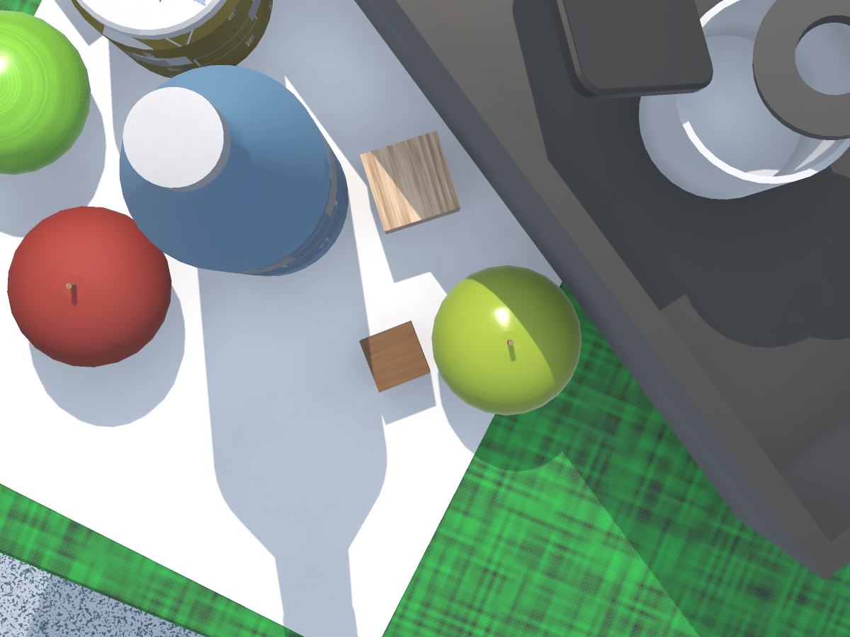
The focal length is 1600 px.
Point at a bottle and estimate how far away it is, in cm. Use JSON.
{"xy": [231, 173], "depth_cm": 51.6}
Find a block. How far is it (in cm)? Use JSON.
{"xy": [394, 356], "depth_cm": 75.3}
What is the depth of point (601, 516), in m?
0.781
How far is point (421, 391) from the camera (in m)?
0.779
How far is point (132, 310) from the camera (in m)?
0.718
